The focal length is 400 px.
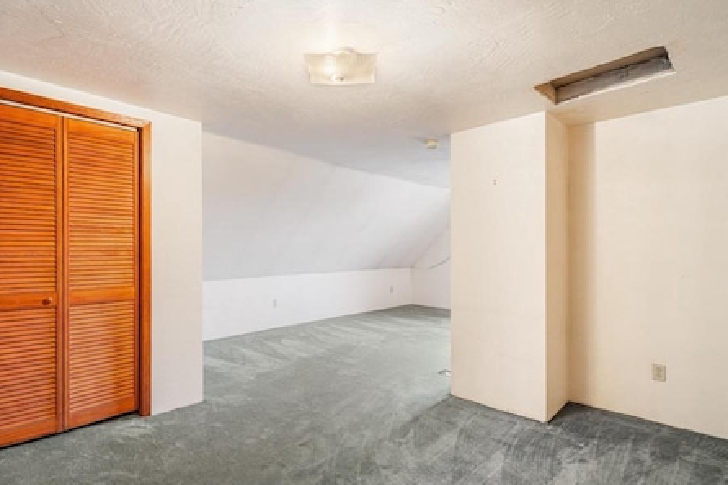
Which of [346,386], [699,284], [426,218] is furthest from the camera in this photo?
[426,218]

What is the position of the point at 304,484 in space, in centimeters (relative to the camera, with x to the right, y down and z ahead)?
(-30, 117, 193)

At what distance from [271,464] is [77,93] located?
243 cm

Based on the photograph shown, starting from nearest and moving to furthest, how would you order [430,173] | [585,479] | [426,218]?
1. [585,479]
2. [430,173]
3. [426,218]

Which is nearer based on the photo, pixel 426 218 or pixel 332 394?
pixel 332 394

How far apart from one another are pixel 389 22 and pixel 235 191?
2.77 meters

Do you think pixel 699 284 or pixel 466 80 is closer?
pixel 466 80

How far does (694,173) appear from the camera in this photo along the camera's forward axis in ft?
8.88

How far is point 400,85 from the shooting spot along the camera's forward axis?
2.31 m

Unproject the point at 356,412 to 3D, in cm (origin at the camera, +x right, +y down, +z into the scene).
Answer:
(-7, 119, 282)

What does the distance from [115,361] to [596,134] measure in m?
3.68

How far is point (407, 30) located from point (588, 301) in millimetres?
2381

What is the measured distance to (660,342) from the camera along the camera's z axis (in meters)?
2.81

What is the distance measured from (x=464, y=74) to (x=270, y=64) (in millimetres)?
1007

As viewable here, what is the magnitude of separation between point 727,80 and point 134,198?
356 cm

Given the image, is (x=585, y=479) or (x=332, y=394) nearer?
(x=585, y=479)

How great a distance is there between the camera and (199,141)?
2920 millimetres

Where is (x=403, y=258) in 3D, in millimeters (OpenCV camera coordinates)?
(684, 305, 7498)

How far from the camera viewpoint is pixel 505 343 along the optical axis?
2.93 m

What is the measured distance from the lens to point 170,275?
2.77 m

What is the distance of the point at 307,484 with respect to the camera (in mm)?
1930

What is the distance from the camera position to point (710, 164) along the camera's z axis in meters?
2.65

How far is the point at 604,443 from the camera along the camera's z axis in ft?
8.11
